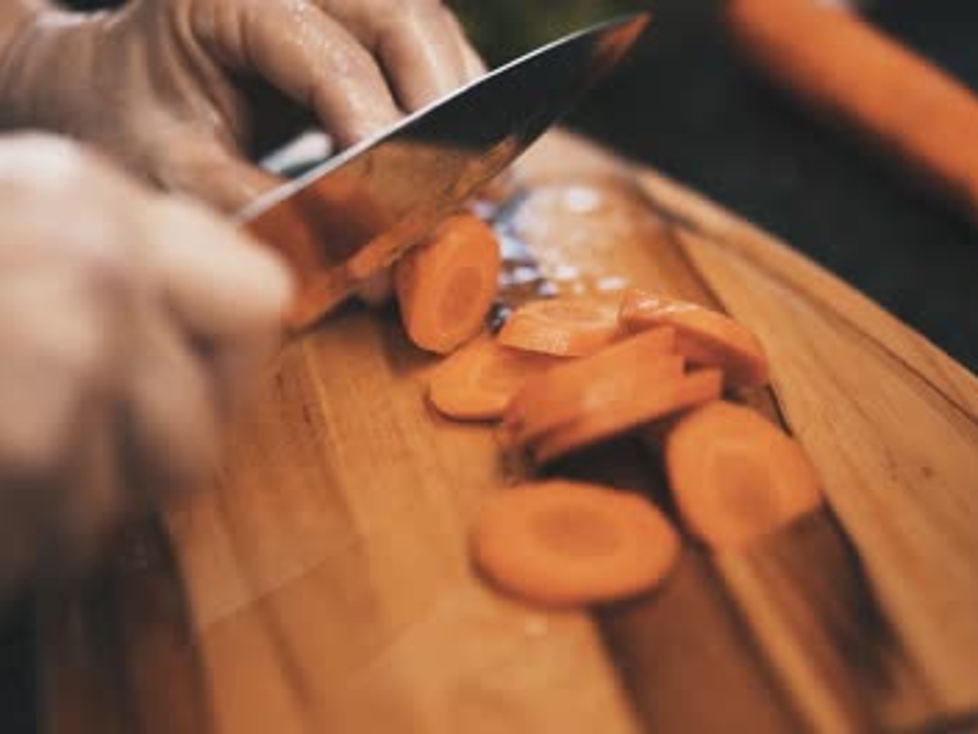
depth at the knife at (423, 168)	48.0cm
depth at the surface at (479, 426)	48.7cm
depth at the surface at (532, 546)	43.3cm
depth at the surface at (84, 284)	35.6cm
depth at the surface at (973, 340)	56.7cm
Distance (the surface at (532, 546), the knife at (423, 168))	11.7cm
